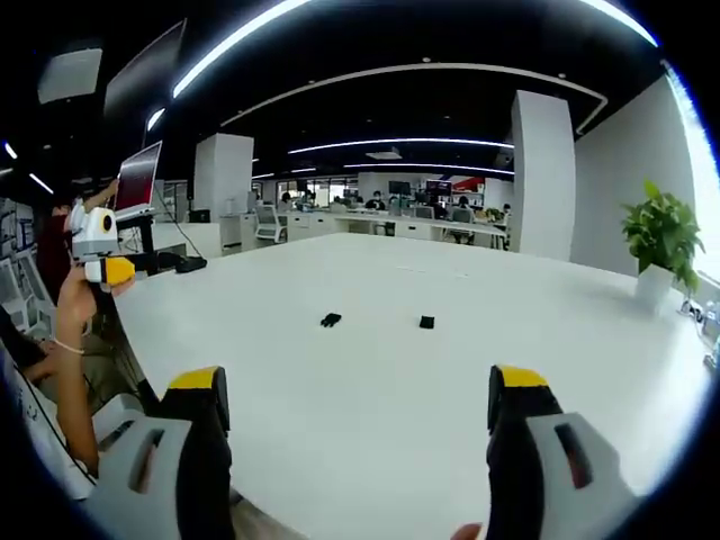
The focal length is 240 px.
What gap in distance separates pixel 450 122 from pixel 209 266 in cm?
429.8

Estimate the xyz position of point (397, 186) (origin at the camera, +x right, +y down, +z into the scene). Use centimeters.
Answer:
(91.2, -197.4, 534.6)

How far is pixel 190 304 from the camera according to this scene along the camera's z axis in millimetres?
337

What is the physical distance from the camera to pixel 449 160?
4895 millimetres

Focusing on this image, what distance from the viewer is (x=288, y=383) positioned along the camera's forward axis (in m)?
0.213

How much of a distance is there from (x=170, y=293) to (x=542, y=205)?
303.6cm

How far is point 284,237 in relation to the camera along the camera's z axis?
3.376 metres

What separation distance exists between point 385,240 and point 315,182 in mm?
4971

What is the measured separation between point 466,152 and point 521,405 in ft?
18.904

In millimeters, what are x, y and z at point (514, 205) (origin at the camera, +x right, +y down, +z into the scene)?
(1977, -811, 2460)

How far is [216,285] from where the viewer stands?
1.434ft

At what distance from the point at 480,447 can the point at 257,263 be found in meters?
0.641

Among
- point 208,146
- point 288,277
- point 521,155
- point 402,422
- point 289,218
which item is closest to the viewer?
point 402,422

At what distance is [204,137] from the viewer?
3.762m

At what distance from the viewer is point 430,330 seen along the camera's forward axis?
311mm

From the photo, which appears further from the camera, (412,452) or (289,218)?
(289,218)

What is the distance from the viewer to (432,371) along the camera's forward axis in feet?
0.760

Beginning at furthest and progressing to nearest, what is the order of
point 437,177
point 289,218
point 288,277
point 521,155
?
point 437,177, point 289,218, point 521,155, point 288,277

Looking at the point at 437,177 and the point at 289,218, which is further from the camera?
the point at 437,177

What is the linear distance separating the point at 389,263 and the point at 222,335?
1.639 ft

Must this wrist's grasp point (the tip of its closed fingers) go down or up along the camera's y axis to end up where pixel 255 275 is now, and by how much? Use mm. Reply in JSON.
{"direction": "up", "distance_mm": 41}

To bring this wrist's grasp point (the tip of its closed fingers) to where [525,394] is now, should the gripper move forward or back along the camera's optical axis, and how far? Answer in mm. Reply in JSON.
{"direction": "back", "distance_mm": 61}

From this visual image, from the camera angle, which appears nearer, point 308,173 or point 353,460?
point 353,460

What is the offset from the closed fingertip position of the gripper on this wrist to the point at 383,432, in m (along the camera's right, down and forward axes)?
(0.008, 0.081, 0.033)

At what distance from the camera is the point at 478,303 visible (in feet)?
1.311

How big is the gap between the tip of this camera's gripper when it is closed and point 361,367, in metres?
0.123

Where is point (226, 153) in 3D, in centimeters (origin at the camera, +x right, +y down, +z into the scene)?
(-271.7, -236.3, 386.0)
